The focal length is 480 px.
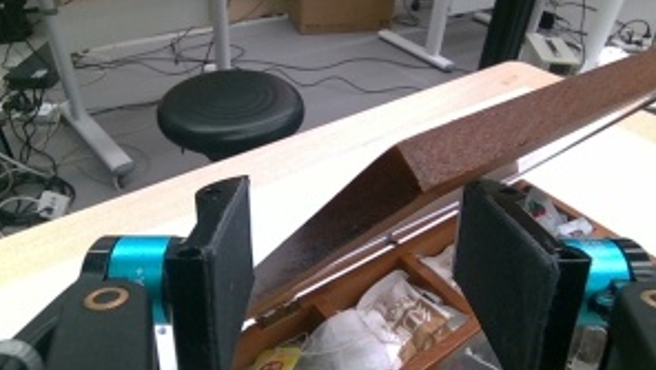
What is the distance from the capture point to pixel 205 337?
8.0 cm

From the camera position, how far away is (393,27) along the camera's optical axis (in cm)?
280.2

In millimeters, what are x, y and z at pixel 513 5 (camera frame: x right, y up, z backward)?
(507, 491, -1361)

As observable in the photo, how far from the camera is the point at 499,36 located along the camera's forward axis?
141.2 cm

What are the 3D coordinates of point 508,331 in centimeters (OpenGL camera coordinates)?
(3.2, -2.6, -8.4)

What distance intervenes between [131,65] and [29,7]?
0.640m

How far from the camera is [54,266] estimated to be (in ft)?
1.079

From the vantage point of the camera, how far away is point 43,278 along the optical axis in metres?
0.319

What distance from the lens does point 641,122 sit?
57.2 centimetres

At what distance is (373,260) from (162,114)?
2.699ft

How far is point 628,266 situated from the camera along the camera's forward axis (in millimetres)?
80

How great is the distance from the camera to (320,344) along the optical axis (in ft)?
0.759

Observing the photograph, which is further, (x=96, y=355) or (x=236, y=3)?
(x=236, y=3)

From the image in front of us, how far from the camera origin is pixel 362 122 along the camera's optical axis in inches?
21.35

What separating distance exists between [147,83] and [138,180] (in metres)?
0.719

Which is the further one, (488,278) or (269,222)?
(269,222)

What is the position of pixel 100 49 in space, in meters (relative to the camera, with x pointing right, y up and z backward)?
(-1.103, 0.654, -2.327)

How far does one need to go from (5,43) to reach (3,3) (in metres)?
0.194

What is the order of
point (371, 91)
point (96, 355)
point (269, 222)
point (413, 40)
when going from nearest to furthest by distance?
point (96, 355) → point (269, 222) → point (371, 91) → point (413, 40)

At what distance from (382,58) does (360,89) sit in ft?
1.286

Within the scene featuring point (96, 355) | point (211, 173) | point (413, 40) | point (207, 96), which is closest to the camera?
point (96, 355)

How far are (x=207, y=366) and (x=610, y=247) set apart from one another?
7.2 cm

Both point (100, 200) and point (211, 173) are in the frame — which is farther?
point (100, 200)
